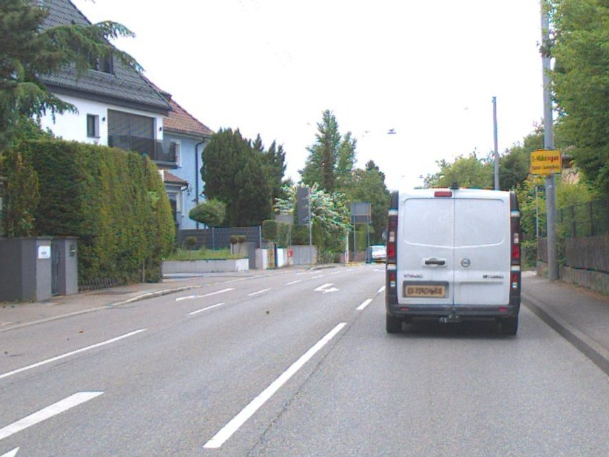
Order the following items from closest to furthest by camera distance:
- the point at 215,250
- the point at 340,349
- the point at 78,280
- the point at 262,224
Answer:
the point at 340,349 → the point at 78,280 → the point at 215,250 → the point at 262,224

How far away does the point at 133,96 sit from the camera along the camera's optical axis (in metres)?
53.9

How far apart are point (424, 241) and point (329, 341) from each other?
172 centimetres

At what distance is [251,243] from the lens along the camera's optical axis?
5833 centimetres

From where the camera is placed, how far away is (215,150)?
65.2 m

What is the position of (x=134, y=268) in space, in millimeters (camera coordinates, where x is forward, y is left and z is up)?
(33764, 4801, -1073)

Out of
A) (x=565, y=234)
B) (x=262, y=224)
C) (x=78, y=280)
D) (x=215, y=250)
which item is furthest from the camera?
(x=262, y=224)

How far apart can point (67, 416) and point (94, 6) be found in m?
26.2

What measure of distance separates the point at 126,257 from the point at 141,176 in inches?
96.5

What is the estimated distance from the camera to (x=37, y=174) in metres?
27.9

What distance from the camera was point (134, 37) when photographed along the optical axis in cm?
3488

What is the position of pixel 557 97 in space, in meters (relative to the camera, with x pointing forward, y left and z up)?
(20.71, -4.63, 2.28)

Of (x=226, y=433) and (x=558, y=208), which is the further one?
(x=558, y=208)

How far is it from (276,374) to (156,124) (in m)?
45.5

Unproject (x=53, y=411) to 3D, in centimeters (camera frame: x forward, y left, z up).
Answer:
(974, 202, -142)

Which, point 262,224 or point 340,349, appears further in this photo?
point 262,224

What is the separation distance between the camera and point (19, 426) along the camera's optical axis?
9.06 metres

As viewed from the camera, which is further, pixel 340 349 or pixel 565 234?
pixel 565 234

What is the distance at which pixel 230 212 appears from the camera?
6570cm

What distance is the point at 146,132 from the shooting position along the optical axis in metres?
55.7

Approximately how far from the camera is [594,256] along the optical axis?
22858 mm

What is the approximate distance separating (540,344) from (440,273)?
1.55m

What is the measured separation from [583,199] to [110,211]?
1243 centimetres
